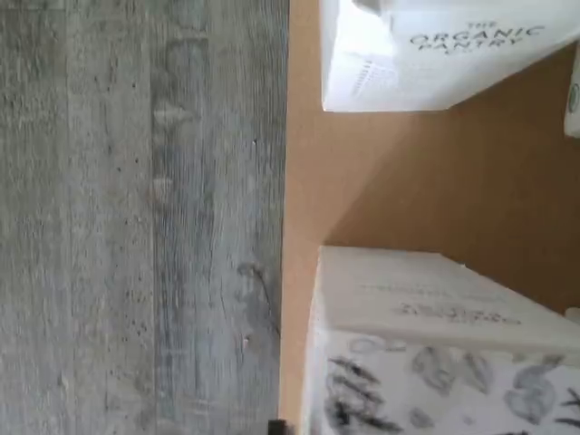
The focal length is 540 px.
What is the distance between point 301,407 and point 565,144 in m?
0.197

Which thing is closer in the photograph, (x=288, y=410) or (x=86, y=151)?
(x=288, y=410)

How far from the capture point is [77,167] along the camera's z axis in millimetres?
365

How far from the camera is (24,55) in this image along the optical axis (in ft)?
1.177

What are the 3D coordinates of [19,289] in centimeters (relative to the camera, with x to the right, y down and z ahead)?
(-18.9, 4.2, 37.3)

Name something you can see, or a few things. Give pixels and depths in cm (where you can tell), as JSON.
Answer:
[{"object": "speckled top band", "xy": [435, 363]}, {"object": "bottom shelf", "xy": [399, 181], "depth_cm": 29.2}]

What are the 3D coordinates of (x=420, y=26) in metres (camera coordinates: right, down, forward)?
(0.027, -0.044, 0.120)

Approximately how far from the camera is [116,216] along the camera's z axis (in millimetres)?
368

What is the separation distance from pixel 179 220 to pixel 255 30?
134mm

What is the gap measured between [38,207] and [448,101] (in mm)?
272

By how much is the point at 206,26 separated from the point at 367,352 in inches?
11.64

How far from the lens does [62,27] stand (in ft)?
1.170

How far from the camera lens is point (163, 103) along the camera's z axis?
0.361 meters

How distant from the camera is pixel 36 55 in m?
0.359

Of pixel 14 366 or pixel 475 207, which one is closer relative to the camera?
pixel 475 207

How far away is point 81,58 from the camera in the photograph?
35.8 cm

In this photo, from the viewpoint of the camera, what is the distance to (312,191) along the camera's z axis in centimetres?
29.6

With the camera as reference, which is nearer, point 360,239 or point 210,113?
point 360,239
